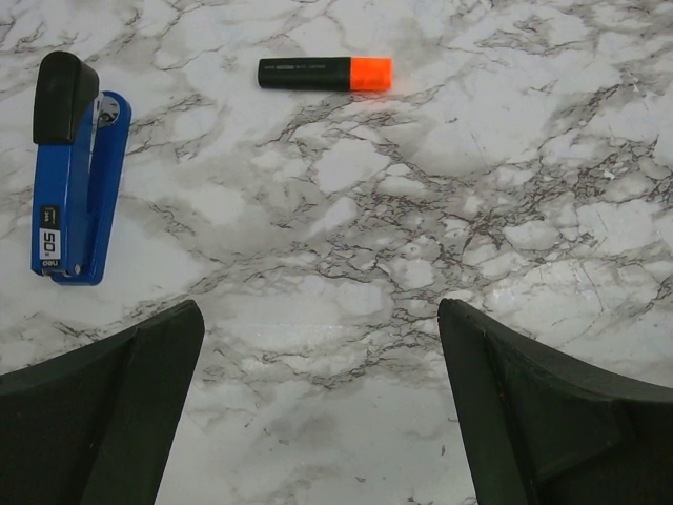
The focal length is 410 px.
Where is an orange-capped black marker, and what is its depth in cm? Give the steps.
Location: (323, 74)
Opposite edges: (258, 74), (391, 74)
Size in the image = 391 - 258 = 133 px
Real size ≈ 10.4 cm
Distance = focal length · real size / size in the image = 410 · 10.4 / 133 = 32.1 cm
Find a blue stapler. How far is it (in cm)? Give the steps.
Location: (80, 123)
Opposite edges: (60, 283), (88, 65)
Size in the image = √((88 - 60)² + (283 - 65)²) = 220 px
Real size ≈ 14.8 cm
Distance = focal length · real size / size in the image = 410 · 14.8 / 220 = 27.6 cm
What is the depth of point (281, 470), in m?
0.258
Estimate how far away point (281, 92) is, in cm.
33.0
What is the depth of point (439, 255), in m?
0.296
